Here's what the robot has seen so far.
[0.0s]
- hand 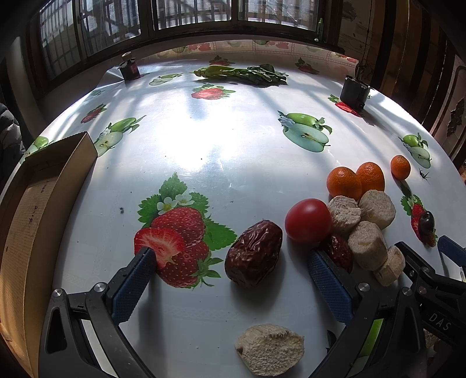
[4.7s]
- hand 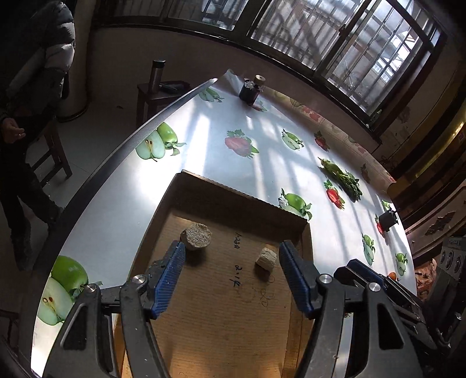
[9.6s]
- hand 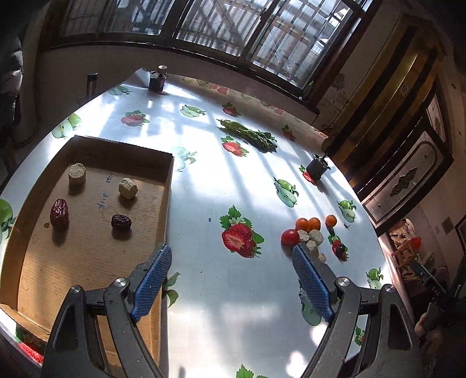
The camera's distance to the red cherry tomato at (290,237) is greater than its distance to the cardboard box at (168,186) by 4.6 cm.
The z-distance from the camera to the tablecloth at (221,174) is 35.7 cm.
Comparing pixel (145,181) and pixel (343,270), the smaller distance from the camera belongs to pixel (145,181).
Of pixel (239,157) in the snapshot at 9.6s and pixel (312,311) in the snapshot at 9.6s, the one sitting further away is pixel (239,157) in the snapshot at 9.6s.
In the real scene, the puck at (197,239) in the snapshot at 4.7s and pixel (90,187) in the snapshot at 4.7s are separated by 15.3 cm, point to point.
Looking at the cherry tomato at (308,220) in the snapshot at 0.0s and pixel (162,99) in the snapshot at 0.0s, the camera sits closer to the cherry tomato at (308,220) in the snapshot at 0.0s.
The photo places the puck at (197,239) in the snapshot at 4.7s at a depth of 19.1 cm.
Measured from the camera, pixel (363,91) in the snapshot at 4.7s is 92.5 cm away.
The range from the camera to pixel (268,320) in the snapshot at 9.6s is 19.9 cm.
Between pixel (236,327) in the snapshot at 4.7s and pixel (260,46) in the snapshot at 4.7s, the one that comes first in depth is pixel (236,327) in the snapshot at 4.7s.
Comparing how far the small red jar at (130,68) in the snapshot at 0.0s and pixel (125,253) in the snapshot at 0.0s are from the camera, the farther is the small red jar at (130,68) in the snapshot at 0.0s.
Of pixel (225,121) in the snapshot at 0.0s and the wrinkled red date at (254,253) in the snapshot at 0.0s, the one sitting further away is pixel (225,121) in the snapshot at 0.0s.
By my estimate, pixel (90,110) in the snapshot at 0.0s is 29.4 cm from the camera.
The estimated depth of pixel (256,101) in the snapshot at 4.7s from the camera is 54.2 cm.
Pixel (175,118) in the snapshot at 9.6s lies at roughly 43.7 cm from the camera.
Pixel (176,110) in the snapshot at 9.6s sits 46.8 cm from the camera.
